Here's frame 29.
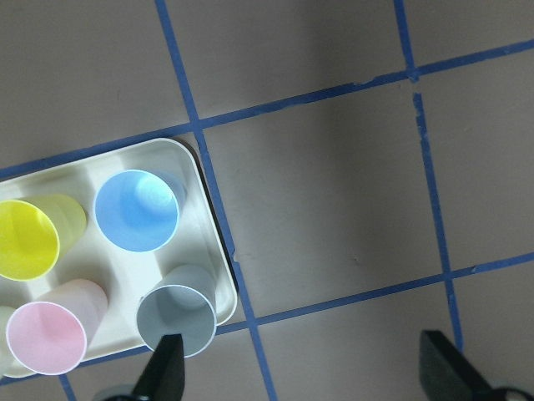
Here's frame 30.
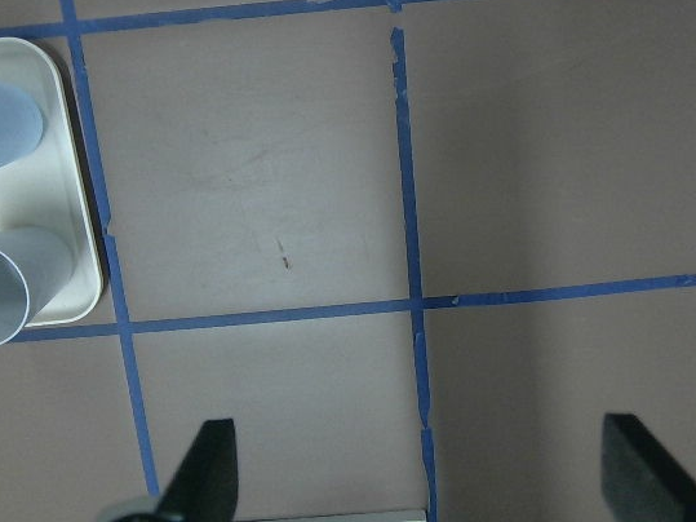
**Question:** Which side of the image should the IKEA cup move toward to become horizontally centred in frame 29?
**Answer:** right

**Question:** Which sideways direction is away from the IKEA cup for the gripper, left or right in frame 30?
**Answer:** right

